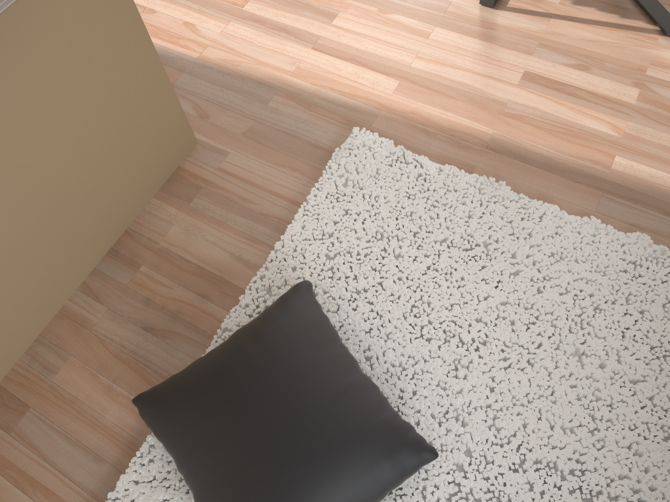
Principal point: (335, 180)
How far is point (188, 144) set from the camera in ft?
7.00

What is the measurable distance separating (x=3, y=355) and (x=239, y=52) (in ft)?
4.63

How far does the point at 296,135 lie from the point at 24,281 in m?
1.02

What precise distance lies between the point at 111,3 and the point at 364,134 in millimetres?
951

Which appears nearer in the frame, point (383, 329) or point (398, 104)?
point (383, 329)

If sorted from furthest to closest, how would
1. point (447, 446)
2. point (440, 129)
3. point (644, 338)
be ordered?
1. point (440, 129)
2. point (644, 338)
3. point (447, 446)

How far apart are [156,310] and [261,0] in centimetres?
147

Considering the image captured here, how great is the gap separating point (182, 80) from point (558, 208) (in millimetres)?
1533

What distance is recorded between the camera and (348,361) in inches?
59.7

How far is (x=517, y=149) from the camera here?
6.76ft

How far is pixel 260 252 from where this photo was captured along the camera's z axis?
1909 millimetres

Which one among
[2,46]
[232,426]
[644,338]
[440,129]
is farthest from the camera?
[440,129]

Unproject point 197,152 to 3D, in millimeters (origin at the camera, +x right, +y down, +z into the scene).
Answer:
(-514, -102, 2160)

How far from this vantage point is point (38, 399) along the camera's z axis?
1.70 m

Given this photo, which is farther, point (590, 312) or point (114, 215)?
point (114, 215)

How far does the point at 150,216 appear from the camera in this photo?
6.62 feet

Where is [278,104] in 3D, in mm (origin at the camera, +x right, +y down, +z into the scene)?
(-222, -295, 2261)

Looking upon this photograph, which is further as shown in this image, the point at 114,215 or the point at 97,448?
the point at 114,215

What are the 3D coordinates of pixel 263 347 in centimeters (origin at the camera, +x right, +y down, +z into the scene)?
(-19, 44, 152)

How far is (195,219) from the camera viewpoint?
78.7 inches

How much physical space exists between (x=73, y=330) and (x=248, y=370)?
0.68m

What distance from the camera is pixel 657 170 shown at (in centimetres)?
197

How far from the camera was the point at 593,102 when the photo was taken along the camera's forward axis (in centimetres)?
215
